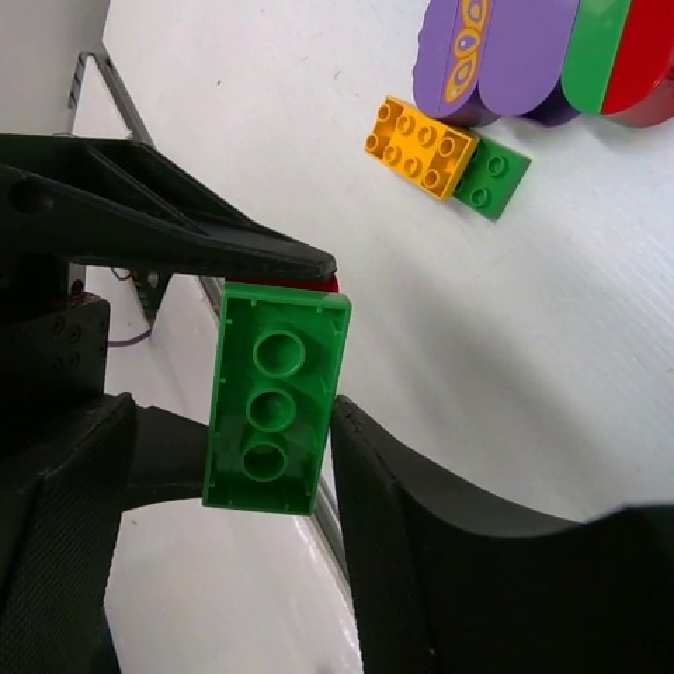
**After a horizontal flip of the image, would the long green plastic brick at (281, 340) sit on the right side of the yellow brick at (421, 148)? Answer in JSON.**
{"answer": "yes"}

**In a frame centered on the long green plastic brick at (281, 340) with image x pointing right, is the x coordinate of the yellow brick at (421, 148) negative or positive? Answer in JSON.**
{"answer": "positive"}

**Nudging the small green brick at (490, 179) so it sits further from the image's vertical centre line means moving it which way, left or right? Answer in JSON.**
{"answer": "right"}

**If an editor dragged the two together until they overlapped, respecting occlusion by depth, which of the long green plastic brick at (281, 340) or the small green brick at (490, 179) would stay fully visible? Answer in JSON.**
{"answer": "the long green plastic brick"}

